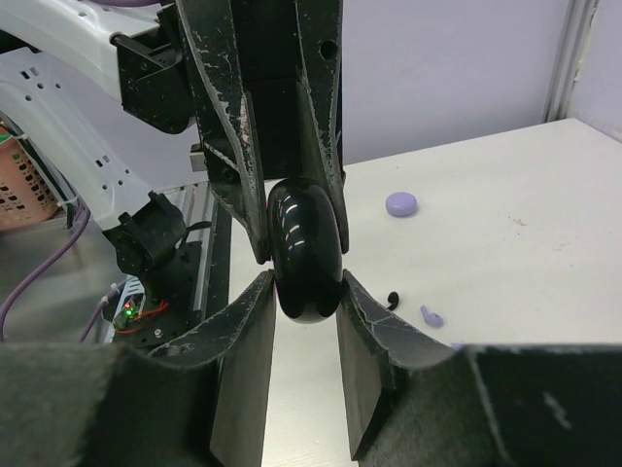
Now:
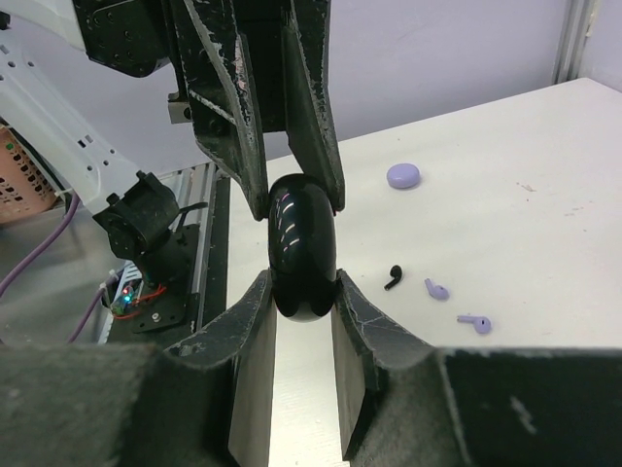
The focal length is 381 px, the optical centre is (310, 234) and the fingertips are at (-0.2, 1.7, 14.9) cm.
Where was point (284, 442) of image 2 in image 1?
[283, 460]
